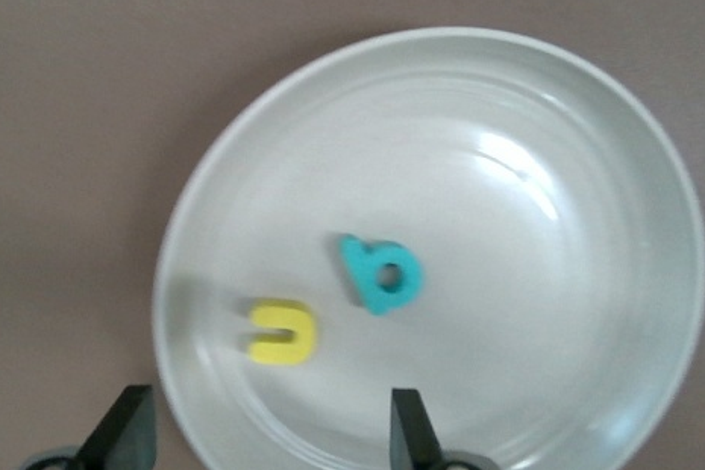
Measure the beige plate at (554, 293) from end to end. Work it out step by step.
Actual span ~ 19.7 cm
Opposite edges: (157, 360), (696, 198)
Span in the image = sqrt((696 - 157)**2 + (360 - 198)**2) = 563 px
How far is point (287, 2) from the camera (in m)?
0.204
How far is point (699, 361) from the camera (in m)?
0.248
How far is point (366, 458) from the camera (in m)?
0.239
